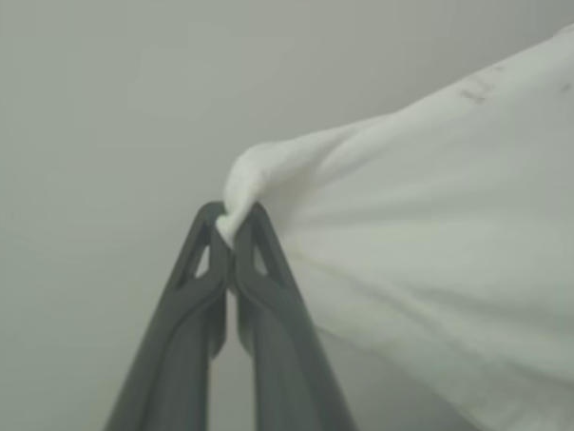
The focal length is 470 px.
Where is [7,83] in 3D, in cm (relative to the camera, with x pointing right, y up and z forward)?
(-26.9, 12.7, 41.7)

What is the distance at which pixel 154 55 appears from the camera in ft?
1.42

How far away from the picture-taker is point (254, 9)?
1.420ft

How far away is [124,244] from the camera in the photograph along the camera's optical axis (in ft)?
1.60

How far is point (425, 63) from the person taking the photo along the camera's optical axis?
478 mm

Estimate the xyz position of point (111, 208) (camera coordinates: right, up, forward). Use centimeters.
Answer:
(-18.2, 0.7, 47.3)

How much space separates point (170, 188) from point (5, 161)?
6.56 inches

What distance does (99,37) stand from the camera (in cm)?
41.8

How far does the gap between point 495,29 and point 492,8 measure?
0.02 m

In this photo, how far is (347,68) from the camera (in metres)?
0.47

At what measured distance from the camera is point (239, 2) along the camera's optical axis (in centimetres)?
42.8

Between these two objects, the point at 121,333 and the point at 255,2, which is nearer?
the point at 255,2

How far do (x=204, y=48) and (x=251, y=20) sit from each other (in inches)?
2.05

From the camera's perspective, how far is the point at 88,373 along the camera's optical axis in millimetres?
531

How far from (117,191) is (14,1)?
0.20 metres

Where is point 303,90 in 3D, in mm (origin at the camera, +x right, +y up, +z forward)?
(17, 126, 466)

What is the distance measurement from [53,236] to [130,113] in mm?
155

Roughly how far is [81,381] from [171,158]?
285 millimetres

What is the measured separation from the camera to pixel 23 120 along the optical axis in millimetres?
430

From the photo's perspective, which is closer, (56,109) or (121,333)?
(56,109)
